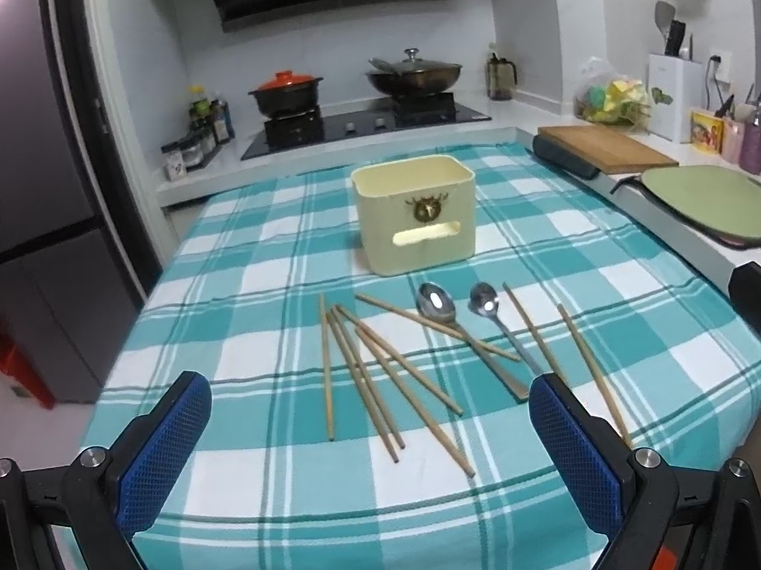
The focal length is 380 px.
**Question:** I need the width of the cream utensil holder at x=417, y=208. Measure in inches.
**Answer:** 6.2 in.

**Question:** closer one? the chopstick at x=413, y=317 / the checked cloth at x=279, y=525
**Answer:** The checked cloth.

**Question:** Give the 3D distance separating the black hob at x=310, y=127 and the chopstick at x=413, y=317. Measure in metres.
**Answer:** 0.888 m.

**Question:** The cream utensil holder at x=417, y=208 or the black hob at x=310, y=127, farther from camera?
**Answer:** The black hob.

